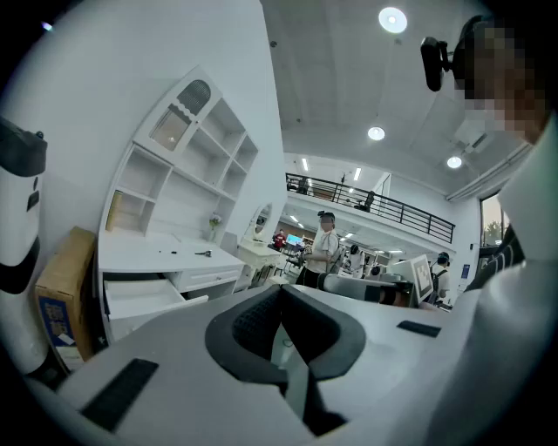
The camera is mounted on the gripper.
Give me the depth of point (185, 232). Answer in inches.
45.2
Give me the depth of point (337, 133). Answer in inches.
173.7
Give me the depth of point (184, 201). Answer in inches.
41.7
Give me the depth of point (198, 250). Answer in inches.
37.5
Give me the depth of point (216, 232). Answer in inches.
53.1
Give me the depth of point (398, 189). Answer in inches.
165.0
